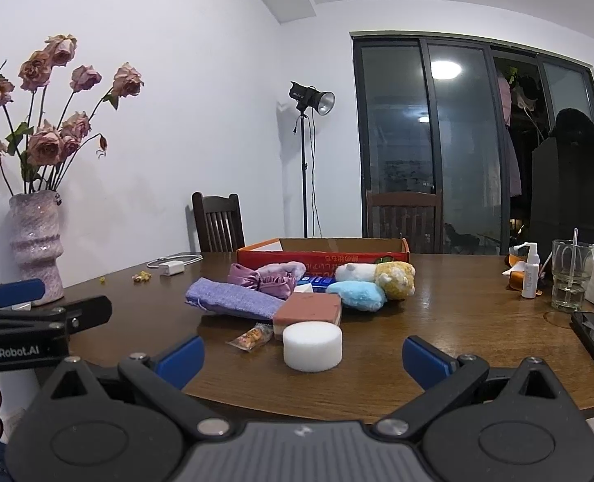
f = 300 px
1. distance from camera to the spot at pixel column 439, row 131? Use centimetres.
approx. 208.5 centimetres
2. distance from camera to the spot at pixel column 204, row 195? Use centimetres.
approx. 132.5 centimetres
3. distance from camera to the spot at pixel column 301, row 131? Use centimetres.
approx. 206.8 centimetres
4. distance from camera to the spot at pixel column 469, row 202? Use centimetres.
approx. 210.9 centimetres
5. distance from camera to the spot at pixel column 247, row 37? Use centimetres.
approx. 164.4 centimetres
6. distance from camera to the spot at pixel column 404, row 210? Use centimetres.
approx. 151.0 centimetres
